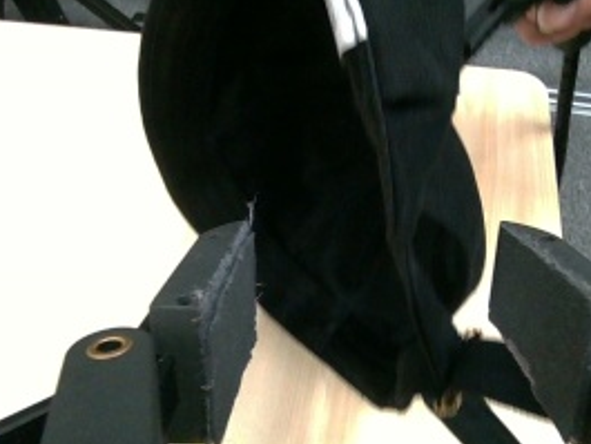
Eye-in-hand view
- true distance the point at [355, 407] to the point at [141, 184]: 220 millimetres
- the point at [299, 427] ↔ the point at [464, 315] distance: 118 millimetres
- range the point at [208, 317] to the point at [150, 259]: 269 millimetres
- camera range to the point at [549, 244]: 86 millimetres
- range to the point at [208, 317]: 72 millimetres
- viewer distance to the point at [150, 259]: 328 millimetres
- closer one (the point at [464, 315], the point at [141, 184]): the point at [464, 315]
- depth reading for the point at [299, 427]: 261 millimetres
